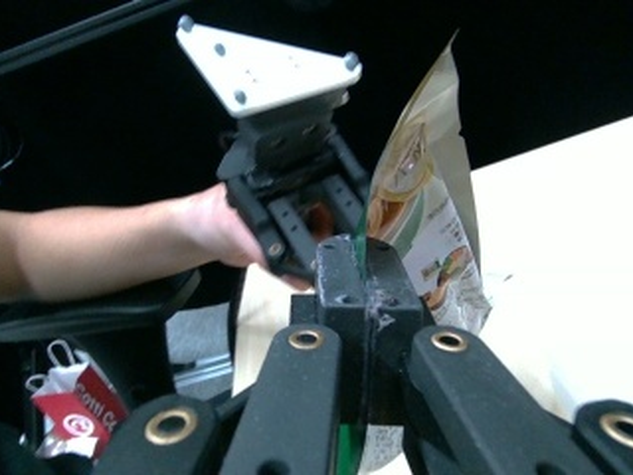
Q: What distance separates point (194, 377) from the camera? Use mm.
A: 1324 millimetres
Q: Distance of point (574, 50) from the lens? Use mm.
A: 974 millimetres
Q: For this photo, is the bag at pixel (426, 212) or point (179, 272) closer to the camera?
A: the bag at pixel (426, 212)
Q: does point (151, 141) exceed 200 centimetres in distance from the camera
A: no
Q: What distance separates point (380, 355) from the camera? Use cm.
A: 8.0 centimetres
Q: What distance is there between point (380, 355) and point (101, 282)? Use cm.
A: 39.5 centimetres
